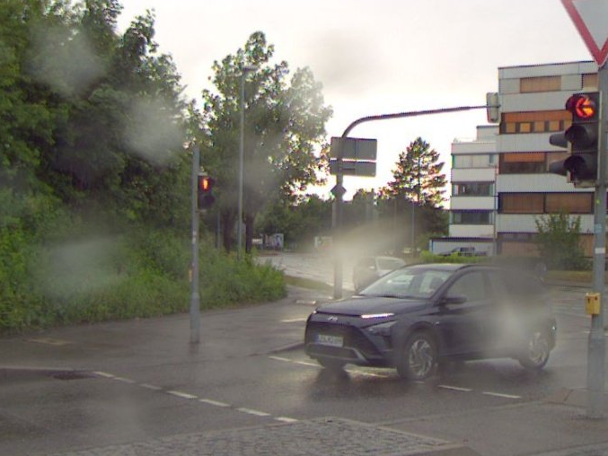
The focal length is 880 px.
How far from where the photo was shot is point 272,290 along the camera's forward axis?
2558cm

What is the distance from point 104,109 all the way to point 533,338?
42.4ft

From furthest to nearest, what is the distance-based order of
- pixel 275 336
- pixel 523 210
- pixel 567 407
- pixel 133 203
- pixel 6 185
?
pixel 523 210 > pixel 133 203 > pixel 6 185 > pixel 275 336 > pixel 567 407

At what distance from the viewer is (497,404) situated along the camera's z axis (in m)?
8.91

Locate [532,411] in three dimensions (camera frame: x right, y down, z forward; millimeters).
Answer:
(2184, 1696, 8529)

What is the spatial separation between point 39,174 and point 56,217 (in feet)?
8.16

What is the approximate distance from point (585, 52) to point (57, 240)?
13308mm

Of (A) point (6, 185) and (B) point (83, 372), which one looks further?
(A) point (6, 185)

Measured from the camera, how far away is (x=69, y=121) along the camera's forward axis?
72.8 feet

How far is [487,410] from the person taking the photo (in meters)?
8.41

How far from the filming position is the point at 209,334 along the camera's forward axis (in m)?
14.9

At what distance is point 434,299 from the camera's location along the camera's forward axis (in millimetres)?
11910

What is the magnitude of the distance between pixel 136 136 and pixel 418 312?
14.1 m

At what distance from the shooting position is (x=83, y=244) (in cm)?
2025

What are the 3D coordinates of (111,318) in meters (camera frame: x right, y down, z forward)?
(-3.82, 1.73, 17.40)

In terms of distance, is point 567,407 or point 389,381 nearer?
point 567,407

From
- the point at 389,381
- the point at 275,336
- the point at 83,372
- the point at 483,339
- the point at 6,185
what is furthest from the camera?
the point at 6,185

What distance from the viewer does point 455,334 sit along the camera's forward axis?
38.8ft

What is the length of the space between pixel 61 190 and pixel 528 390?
53.8 ft

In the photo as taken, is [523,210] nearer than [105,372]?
No

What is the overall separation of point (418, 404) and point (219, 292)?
45.0ft

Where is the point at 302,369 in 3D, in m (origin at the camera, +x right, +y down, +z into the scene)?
(-0.03, 1.80, 11.65)

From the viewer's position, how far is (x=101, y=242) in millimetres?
20979
